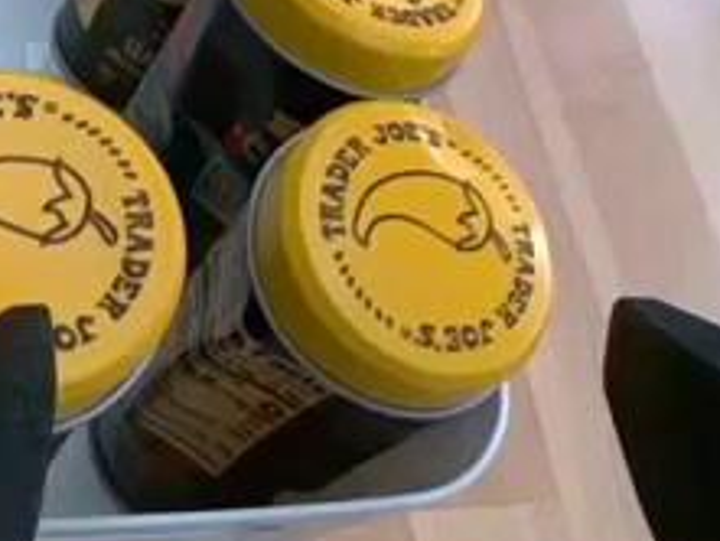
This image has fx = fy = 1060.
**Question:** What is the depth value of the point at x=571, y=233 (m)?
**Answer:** around 0.344 m

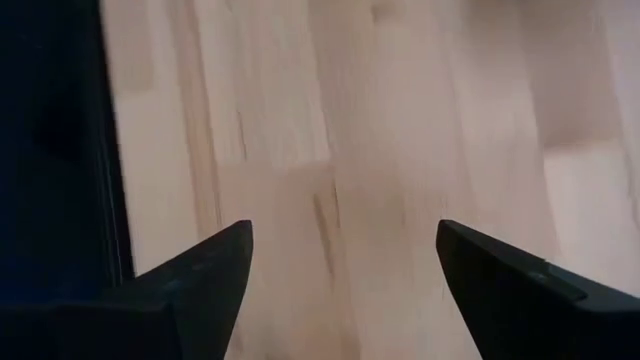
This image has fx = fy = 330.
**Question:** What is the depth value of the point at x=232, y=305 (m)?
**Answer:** around 0.084 m

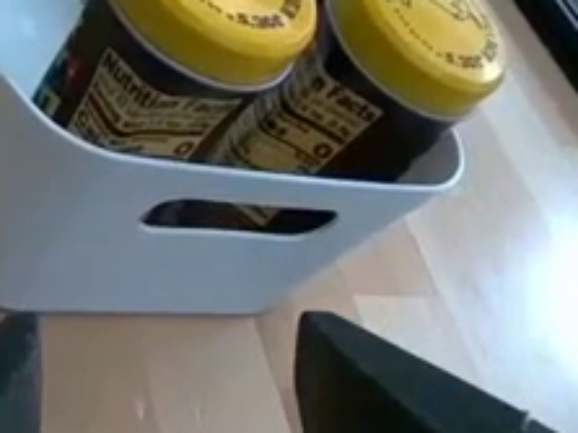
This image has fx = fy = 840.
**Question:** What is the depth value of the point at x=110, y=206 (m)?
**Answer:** around 0.192 m

